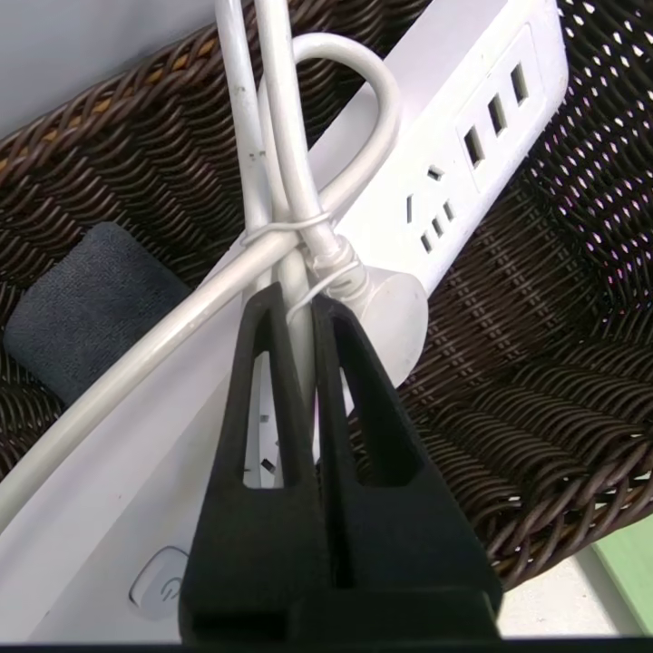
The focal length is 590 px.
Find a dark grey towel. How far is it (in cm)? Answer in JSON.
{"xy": [95, 303], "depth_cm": 22.0}
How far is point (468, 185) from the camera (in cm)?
20.5
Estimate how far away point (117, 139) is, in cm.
20.9
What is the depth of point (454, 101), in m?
0.188
